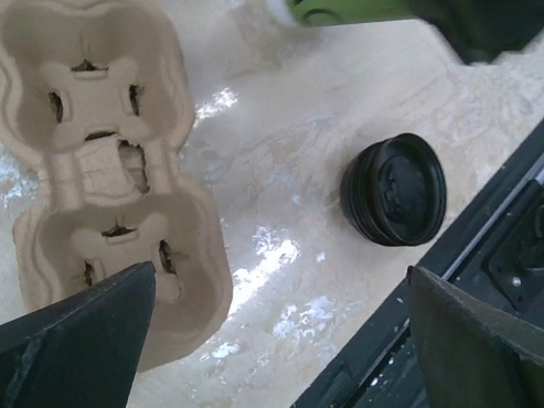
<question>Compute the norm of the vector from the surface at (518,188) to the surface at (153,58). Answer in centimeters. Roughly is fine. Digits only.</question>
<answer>40</answer>
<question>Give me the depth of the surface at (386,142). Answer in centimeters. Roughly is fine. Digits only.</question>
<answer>34</answer>
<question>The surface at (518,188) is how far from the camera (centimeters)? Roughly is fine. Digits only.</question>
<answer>46</answer>
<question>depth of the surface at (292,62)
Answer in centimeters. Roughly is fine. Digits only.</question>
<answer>37</answer>
